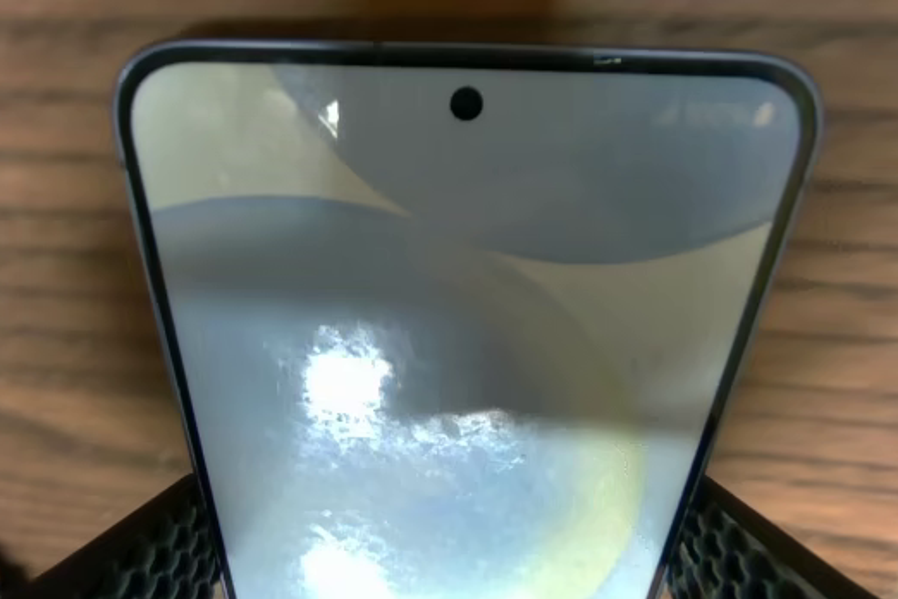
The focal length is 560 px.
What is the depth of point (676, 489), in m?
0.081
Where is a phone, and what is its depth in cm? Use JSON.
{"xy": [465, 226], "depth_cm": 6.3}
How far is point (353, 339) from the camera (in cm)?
7.1
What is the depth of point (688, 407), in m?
0.074
